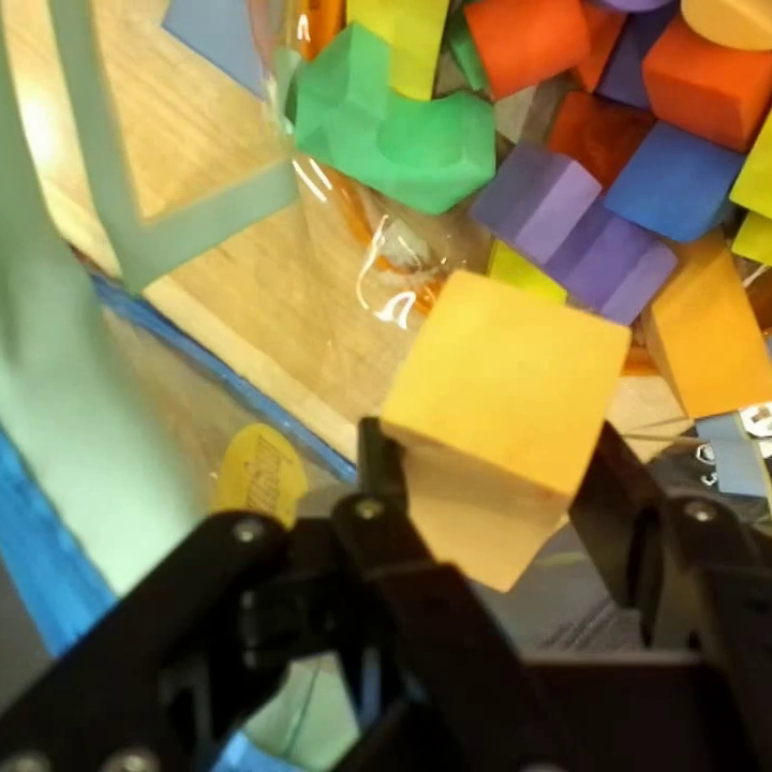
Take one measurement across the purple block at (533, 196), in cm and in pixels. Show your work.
True size: about 3.8 cm
Endpoints: (497, 169), (573, 227)
Size in the image = sqrt((573 - 497)^2 + (227 - 169)^2) = 96 px
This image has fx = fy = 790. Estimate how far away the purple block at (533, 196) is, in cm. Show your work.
Depth = focal length * true size / size in the image = 790 * 3.8 / 96 = 31.3 cm
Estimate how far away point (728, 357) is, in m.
0.300
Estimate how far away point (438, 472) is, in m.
0.152
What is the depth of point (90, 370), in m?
0.173
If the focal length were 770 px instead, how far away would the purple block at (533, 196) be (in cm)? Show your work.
Depth = focal length * true size / size in the image = 770 * 3.8 / 96 = 30.5 cm
